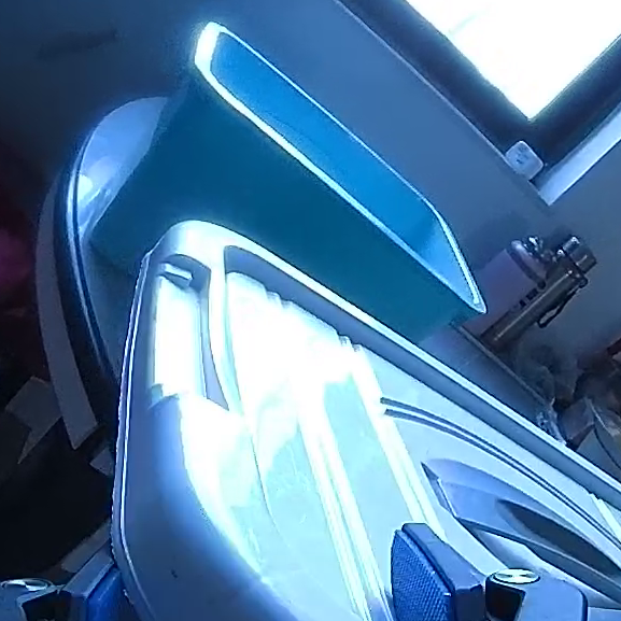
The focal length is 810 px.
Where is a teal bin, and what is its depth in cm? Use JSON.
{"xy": [244, 154], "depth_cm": 58.4}
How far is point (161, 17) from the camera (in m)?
1.15
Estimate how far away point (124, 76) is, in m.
1.19
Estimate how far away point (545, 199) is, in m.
1.30
